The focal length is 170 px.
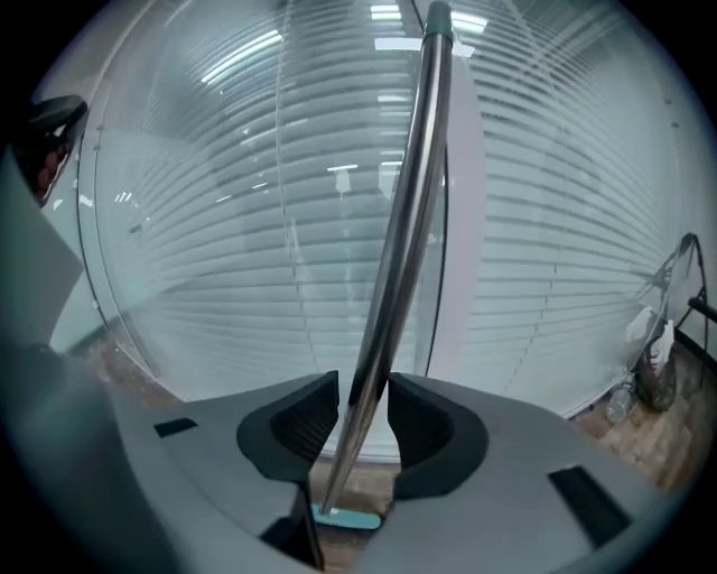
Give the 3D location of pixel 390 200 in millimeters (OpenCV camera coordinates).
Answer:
(27, -79, 143)

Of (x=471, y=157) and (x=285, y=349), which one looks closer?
(x=471, y=157)

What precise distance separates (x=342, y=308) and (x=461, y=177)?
0.584 feet

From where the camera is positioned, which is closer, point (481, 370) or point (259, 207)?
point (259, 207)

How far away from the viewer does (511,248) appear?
143 mm

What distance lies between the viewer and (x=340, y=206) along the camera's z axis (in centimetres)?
14.9

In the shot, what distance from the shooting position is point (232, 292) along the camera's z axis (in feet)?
0.644

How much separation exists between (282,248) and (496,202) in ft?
0.730

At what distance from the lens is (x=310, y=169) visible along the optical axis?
0.136m

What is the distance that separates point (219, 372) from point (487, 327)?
0.502m

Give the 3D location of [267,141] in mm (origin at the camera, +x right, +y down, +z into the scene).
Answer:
(-93, -144, 124)

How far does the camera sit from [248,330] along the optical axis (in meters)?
0.219

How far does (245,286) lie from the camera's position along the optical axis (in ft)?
0.626

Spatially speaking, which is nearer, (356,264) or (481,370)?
(356,264)

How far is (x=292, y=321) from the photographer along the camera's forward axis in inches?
8.06

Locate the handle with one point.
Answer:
(404, 225)

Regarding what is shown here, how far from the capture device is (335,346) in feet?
0.703

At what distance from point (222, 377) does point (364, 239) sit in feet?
1.372
